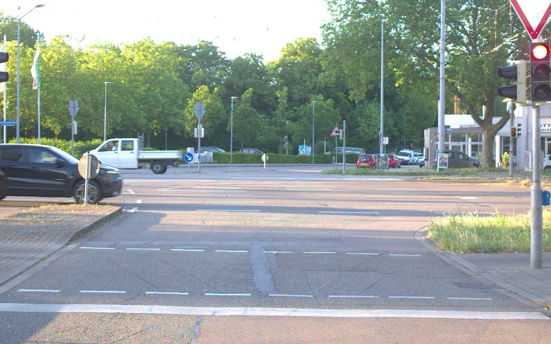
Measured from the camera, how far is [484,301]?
11.4 metres

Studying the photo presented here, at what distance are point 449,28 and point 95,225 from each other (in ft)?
164

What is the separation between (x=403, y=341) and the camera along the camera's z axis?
28.6 ft

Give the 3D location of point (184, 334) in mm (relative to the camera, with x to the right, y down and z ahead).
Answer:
(-792, 1409, 8910)

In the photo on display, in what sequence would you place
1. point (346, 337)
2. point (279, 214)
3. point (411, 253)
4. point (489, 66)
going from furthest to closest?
1. point (489, 66)
2. point (279, 214)
3. point (411, 253)
4. point (346, 337)

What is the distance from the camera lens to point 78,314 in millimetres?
9919

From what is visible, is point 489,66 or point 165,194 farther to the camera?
point 489,66

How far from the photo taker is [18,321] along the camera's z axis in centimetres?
933

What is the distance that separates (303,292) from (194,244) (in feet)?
16.9

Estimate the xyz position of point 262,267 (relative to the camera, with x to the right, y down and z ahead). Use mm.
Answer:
(-175, 1297, 13953)

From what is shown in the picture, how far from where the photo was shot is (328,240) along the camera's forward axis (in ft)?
59.8

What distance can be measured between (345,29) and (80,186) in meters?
45.1

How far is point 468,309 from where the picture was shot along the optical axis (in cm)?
1076

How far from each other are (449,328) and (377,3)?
5293 cm

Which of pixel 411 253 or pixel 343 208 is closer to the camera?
pixel 411 253

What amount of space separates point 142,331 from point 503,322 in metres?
3.54

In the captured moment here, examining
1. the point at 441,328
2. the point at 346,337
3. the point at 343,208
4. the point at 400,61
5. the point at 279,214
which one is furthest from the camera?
the point at 400,61

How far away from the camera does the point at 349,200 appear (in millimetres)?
29429

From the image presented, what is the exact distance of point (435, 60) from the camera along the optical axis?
7014cm

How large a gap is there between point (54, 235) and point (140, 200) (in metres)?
11.5

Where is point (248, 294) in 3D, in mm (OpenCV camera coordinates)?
(-312, 1386, 11668)

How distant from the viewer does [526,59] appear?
64.8 m

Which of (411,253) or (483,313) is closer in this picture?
(483,313)
